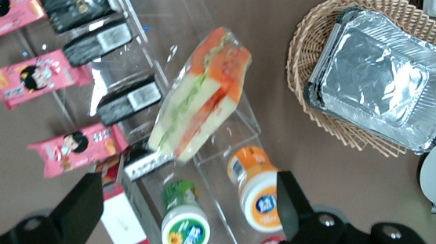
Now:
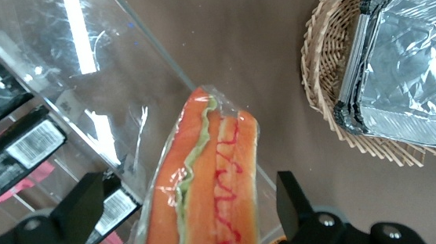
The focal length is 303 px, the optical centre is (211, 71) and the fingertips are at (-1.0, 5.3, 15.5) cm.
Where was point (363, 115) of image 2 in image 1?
[323, 95]
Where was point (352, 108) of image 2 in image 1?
[316, 86]
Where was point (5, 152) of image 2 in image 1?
[95, 36]
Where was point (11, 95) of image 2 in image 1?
[101, 7]
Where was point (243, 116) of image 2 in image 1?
[244, 49]
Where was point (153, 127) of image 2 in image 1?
[180, 54]
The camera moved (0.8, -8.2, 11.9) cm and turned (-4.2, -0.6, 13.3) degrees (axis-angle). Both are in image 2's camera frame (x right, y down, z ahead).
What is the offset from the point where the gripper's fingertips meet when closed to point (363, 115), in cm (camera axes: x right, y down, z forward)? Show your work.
Match in image 1: (323, 95)
Lens distortion: small
Corrected for the turn = (323, 95) rotated by (4.2, 0.6, -13.3) degrees = (327, 46)
Disparity in y = 46 - 115 = -69 px
Pixels from centre = 46 - 71 = -25 px
Depth = (focal length * move down - pixels from centre * move ahead) / disparity = (303 * (-8.2) - (-25) * 11.9) / (-69) = (-2484.6 - (-297.5)) / (-69) = -2187.1 / (-69) = 31.7 cm
Right of the camera = (x - centre x) * depth / focal length = (363 - 211) * 31.7 / 303 = 15.9 cm
Down from the camera = (y - centre y) * depth / focal length = (115 - 71) * 31.7 / 303 = 4.6 cm
Offset = (right, down, depth) - fingertips = (15.9, 4.6, 31.7) - (-1.0, 5.3, 15.5) = (16.9, -0.7, 16.2) cm
Is that point where the fingertips would close? no
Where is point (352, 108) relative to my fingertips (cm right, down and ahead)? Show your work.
Match in image 1: (316, 86)
Lens distortion: small
Corrected for the turn = (316, 86) rotated by (4.2, 0.6, -13.3) degrees = (318, 39)
Disparity in y = 39 - 108 = -69 px
Pixels from centre = 39 - 71 = -32 px
Depth = (focal length * move down - pixels from centre * move ahead) / disparity = (303 * (-8.2) - (-32) * 11.9) / (-69) = (-2484.6 - (-380.8)) / (-69) = -2103.8 / (-69) = 30.5 cm
Right of the camera ~ 14.3 cm
Down from the camera ~ 3.7 cm
Offset = (right, down, depth) - fingertips = (14.3, 3.7, 30.5) - (-1.0, 5.3, 15.5) = (15.3, -1.6, 15.0) cm
Is that point where the fingertips would close? no
